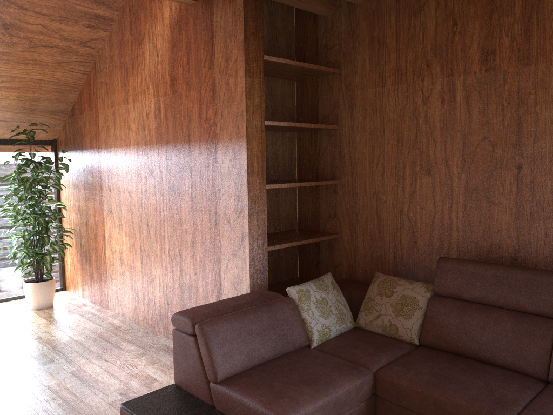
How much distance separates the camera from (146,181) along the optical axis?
11.8 feet

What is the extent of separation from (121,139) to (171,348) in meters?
1.69

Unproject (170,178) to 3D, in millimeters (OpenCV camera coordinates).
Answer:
(-795, -222, 3355)

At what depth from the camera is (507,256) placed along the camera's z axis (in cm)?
257

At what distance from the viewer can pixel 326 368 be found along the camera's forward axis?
89.4 inches

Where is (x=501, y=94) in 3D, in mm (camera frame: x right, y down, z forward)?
(1148, -608, 2525)

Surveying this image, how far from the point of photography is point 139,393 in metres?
2.72

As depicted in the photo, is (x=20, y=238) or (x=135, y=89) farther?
(x=20, y=238)

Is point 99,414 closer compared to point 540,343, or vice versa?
point 540,343

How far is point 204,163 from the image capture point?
3.05 metres

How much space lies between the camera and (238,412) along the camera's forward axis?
2.05 metres

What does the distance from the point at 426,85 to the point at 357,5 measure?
76 centimetres

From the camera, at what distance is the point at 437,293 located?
8.60 feet

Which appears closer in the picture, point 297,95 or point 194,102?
point 194,102

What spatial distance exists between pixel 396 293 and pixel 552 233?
85 centimetres

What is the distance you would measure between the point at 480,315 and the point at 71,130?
3.93 meters

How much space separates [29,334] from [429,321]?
2993mm

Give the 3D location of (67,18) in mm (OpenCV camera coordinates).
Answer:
(-1610, -1428, 3560)

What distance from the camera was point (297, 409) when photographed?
1932mm

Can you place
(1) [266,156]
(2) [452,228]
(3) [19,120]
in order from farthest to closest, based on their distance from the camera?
(3) [19,120]
(1) [266,156]
(2) [452,228]

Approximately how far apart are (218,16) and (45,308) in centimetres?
312

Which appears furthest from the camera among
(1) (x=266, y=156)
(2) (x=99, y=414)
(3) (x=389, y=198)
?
(1) (x=266, y=156)

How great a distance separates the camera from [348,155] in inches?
129
